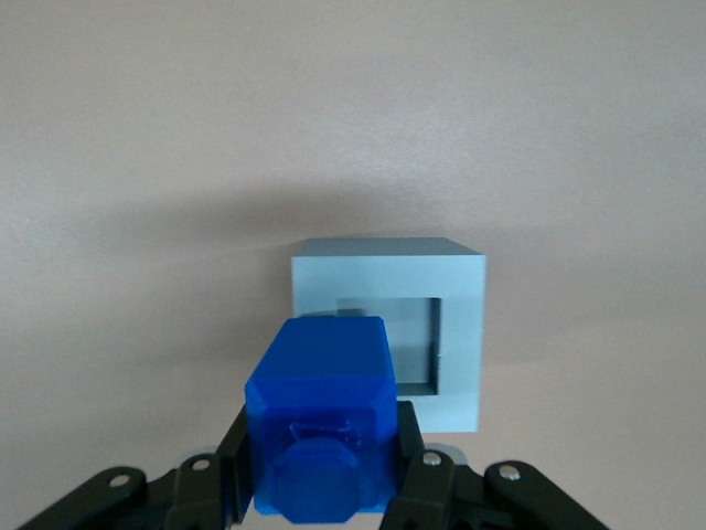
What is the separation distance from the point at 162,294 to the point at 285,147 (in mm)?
123

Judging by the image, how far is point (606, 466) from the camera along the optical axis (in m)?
0.306

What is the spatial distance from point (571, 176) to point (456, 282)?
0.133 m

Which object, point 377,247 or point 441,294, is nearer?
point 441,294

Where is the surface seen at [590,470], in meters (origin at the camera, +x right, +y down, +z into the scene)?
(0.169, 0.149, 0.306)

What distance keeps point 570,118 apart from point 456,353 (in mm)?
171

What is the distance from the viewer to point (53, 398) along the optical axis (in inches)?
11.18

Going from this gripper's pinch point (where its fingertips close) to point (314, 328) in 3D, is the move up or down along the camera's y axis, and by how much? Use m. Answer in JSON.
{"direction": "up", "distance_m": 0.026}

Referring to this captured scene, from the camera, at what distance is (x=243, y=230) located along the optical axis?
27.0cm

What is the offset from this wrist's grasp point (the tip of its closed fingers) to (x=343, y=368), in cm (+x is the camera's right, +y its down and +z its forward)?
(0.5, -1.9, -1.4)

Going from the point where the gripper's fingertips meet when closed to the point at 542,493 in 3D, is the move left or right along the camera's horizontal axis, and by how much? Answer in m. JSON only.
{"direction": "right", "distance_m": 0.049}

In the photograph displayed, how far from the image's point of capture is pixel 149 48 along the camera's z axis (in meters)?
0.249

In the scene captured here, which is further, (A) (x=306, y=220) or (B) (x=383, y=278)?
(A) (x=306, y=220)

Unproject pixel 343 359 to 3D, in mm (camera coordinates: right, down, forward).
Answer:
(-5, 33, 149)

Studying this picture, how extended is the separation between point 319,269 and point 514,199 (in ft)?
0.482

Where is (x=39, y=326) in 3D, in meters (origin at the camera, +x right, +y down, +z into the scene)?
(-0.209, 0.040, 0.276)

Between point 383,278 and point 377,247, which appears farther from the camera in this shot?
point 377,247

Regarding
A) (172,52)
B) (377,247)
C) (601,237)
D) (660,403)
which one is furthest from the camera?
(660,403)

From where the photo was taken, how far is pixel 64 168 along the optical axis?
25.9cm

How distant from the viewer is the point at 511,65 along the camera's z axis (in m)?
0.258

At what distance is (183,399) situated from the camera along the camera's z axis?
0.943ft

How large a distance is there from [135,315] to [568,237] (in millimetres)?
288

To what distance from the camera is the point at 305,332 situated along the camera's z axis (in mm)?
178

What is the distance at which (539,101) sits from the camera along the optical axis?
26.2 centimetres

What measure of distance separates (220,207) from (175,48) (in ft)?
0.316

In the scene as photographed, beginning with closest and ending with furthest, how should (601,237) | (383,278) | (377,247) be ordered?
(383,278)
(377,247)
(601,237)

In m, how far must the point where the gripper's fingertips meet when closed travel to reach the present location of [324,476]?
0.039
